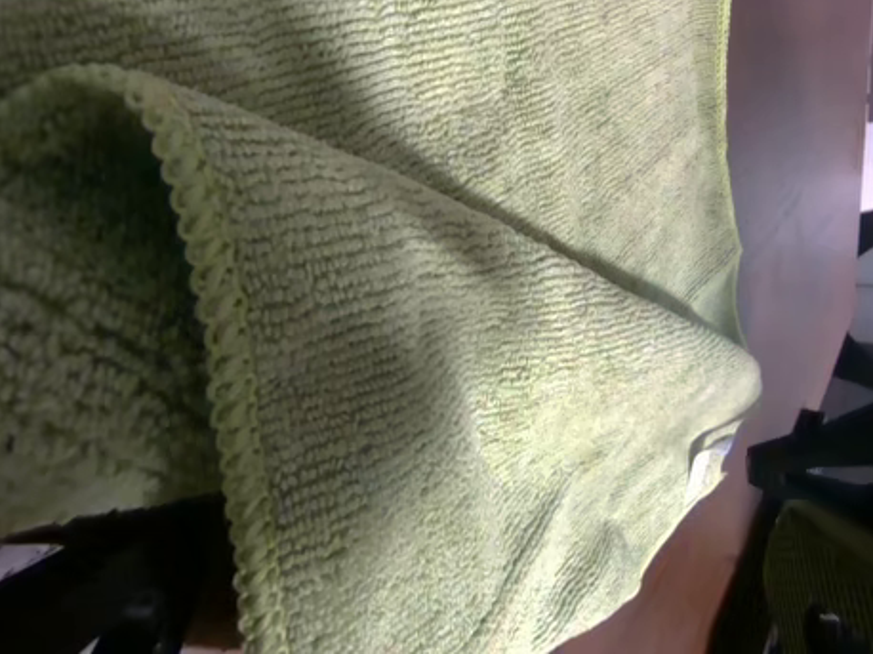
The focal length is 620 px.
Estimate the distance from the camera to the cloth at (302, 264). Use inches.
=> 3.0
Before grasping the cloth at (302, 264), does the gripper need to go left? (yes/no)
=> yes
